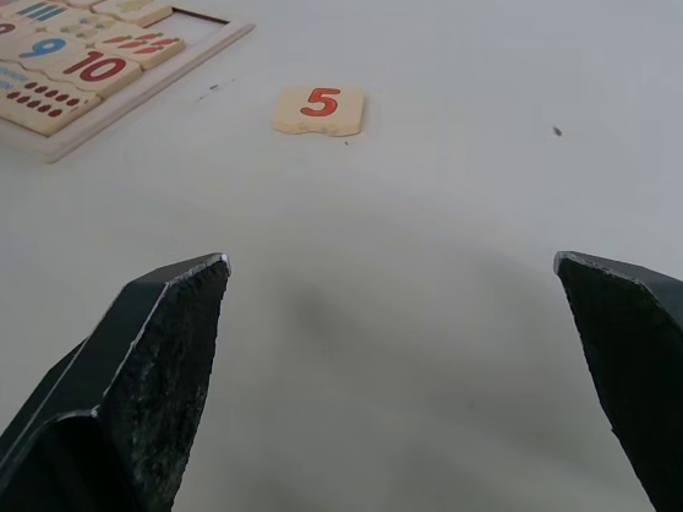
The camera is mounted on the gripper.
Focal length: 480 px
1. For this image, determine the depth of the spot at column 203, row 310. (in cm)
Roughly 8.6 cm.
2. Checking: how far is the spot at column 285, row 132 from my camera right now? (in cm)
I'd say 18.2 cm.
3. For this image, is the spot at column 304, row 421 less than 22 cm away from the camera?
Yes.
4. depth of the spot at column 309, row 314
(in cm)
Depth: 12.5 cm.
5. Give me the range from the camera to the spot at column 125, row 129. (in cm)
Approximately 18.6 cm.
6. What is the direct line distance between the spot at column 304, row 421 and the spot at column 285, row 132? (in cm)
The distance is about 11.6 cm.
